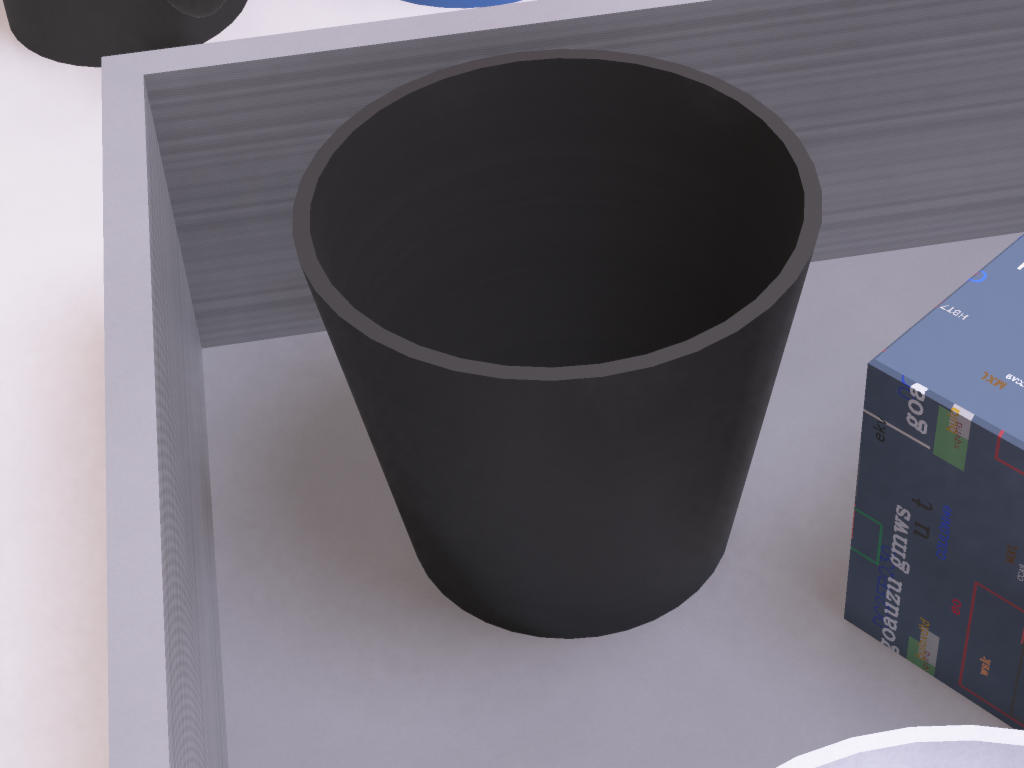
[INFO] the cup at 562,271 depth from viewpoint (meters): 0.401
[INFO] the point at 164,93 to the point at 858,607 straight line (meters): 0.166
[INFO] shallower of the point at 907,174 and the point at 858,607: point at 858,607
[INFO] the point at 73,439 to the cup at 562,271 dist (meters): 0.111
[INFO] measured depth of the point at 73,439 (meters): 0.427
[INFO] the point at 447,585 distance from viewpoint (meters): 0.380
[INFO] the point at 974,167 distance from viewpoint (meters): 0.440
